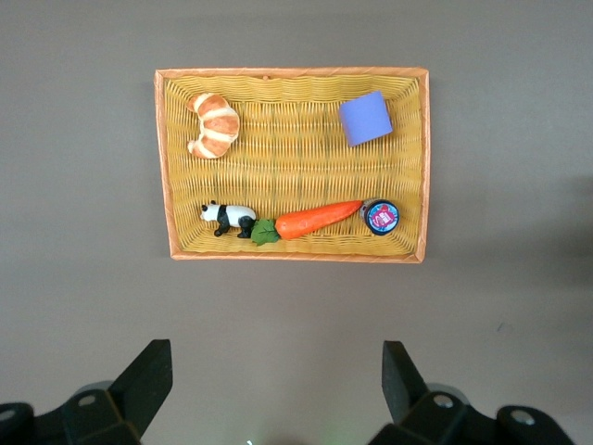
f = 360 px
The depth at the spot at x=565, y=290 is 608 mm.
In this image, the depth of the spot at x=228, y=221 is roughly 579 mm.
Between the spot at x=214, y=355 and the spot at x=353, y=18, the one that lies farther from the camera is the spot at x=214, y=355.
The vector from the spot at x=500, y=37 to the spot at x=522, y=181 has a length of 226 mm.
